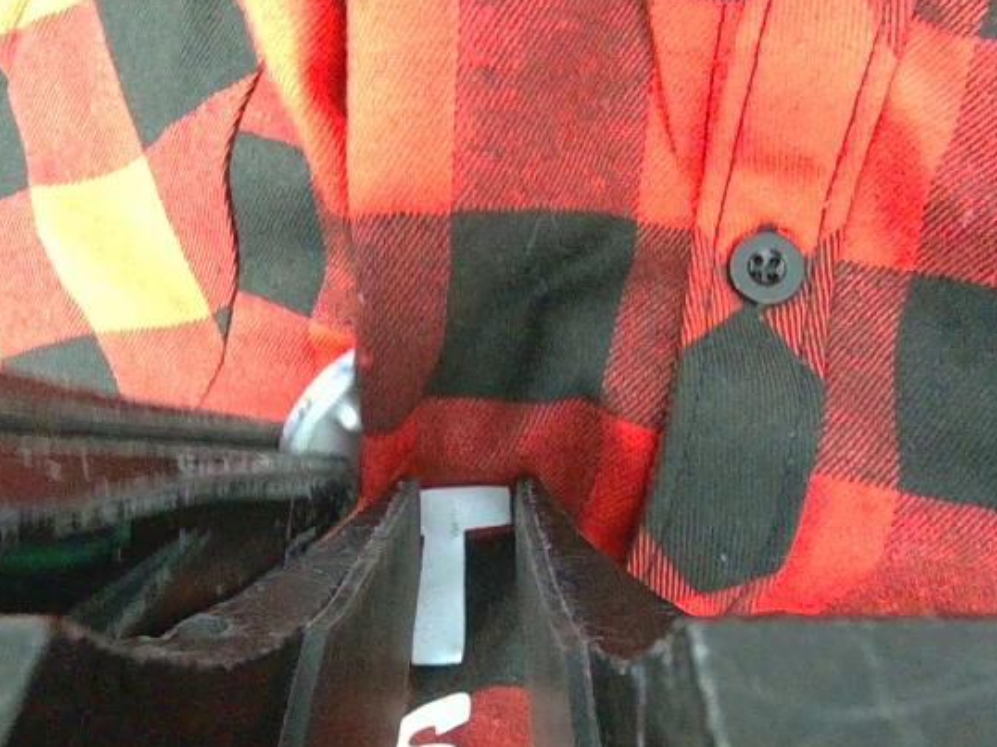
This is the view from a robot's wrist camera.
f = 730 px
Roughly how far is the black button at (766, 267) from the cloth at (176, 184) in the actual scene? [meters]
approx. 0.131 m
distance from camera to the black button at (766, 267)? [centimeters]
approx. 12.1 cm
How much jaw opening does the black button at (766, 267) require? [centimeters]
approx. 1.2 cm
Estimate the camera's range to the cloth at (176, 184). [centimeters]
approx. 16.8 cm
